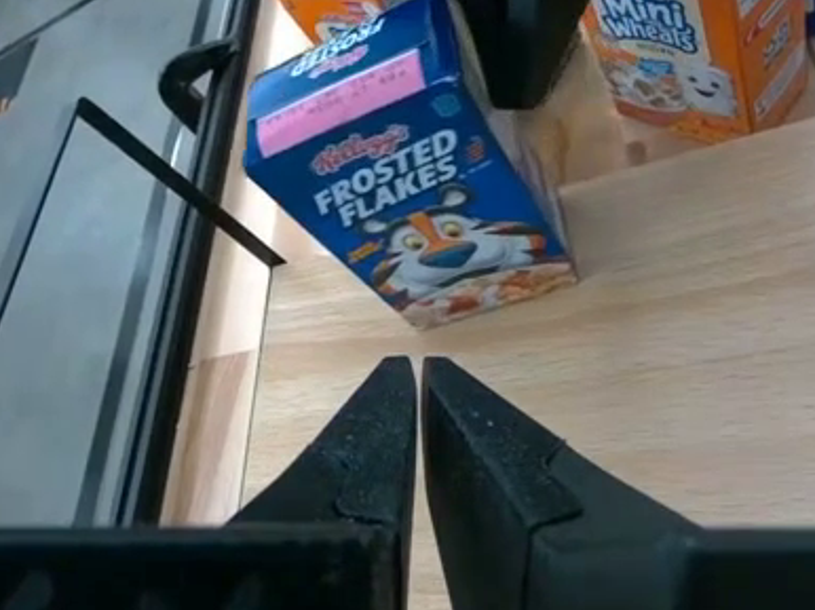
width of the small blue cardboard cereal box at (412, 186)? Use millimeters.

72 mm.

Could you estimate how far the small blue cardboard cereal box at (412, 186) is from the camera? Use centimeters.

21.5 cm.

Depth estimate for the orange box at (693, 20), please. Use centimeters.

25.0 cm.

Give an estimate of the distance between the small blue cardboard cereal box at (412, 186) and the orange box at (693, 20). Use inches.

5.1 in.

